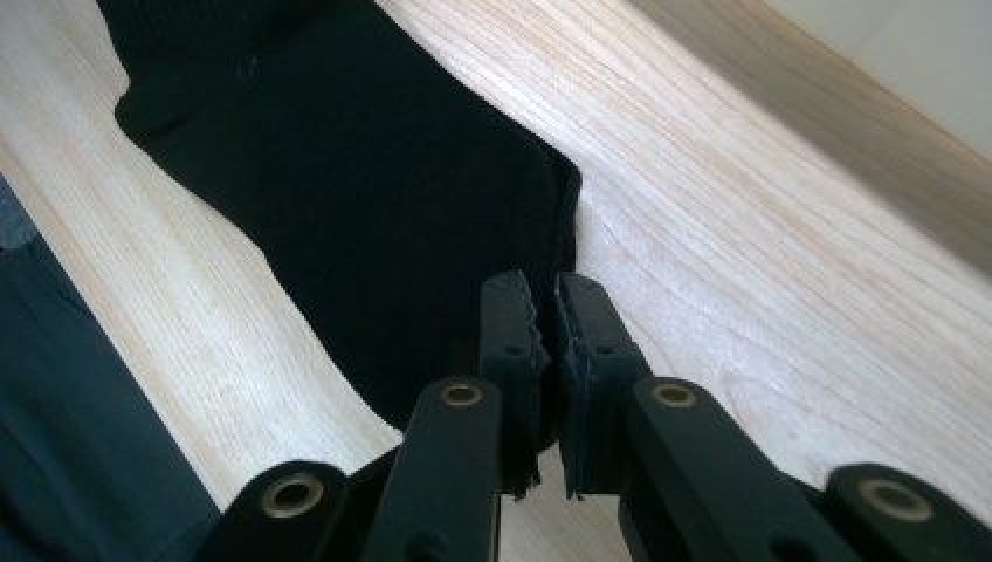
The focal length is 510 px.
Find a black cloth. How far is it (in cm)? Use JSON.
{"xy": [398, 195], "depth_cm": 14.8}
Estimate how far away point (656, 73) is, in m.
0.150
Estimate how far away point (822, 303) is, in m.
0.130
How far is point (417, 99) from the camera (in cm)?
15.6
